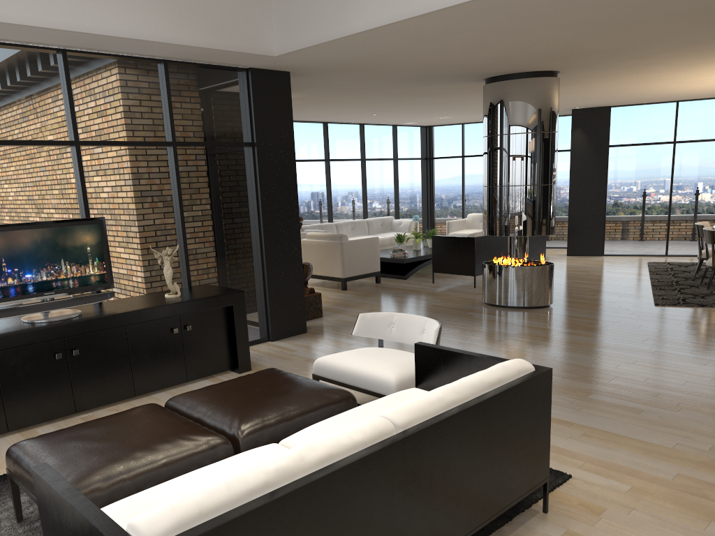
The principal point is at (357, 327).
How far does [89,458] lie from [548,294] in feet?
19.8

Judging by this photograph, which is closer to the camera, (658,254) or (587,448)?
(587,448)

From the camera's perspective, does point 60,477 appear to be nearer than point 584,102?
Yes

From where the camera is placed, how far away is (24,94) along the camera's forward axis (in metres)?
4.71

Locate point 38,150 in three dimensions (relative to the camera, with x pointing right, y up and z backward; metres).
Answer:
(-2.50, 1.39, -4.84)

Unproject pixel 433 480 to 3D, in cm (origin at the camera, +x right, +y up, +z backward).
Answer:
(29, -58, -234)

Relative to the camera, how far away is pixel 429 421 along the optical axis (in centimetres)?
232

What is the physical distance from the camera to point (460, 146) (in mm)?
13701

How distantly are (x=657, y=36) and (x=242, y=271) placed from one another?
4364 mm

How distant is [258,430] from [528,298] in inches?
204

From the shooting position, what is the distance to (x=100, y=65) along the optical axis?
5074 millimetres

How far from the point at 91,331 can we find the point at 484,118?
519 centimetres

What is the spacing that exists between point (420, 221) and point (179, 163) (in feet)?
29.9

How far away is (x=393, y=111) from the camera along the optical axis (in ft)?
34.3

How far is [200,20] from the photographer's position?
4.93 meters

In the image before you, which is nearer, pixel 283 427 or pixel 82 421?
pixel 283 427

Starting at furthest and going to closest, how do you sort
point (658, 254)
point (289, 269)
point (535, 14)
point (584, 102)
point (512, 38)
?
point (658, 254)
point (584, 102)
point (289, 269)
point (512, 38)
point (535, 14)

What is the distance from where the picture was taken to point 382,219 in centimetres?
1281

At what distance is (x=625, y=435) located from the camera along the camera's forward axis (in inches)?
153

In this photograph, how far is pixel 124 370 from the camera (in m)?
4.84

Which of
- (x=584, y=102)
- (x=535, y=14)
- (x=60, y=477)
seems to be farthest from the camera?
(x=584, y=102)

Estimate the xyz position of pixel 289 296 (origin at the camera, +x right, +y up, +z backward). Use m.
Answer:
(-0.73, 0.32, -6.65)

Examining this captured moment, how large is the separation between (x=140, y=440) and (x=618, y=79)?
7.54 meters
